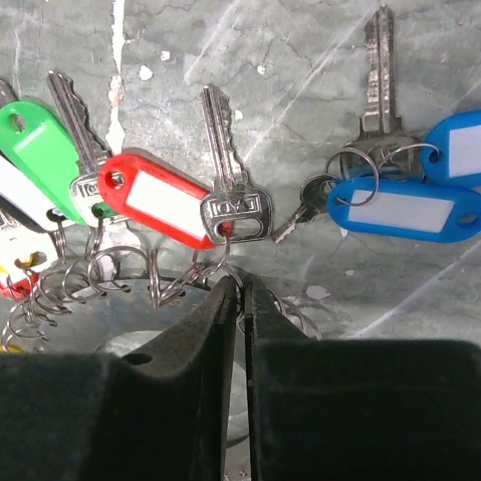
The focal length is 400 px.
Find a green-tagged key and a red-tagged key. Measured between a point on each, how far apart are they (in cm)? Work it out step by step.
Green-tagged key: at (30, 135), depth: about 13.3 cm
Red-tagged key: at (142, 190), depth: about 13.7 cm
Offset in the image plane: about 4.1 cm
Depth offset = 13.7 - 13.3 = 0.4 cm
Straight-line distance = sqrt(offset in the image plane^2 + depth offset^2) = sqrt(4.1^2 + 0.4^2) = 4.1 cm
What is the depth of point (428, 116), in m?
0.11
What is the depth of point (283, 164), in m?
0.13
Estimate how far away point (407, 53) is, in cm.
10.5
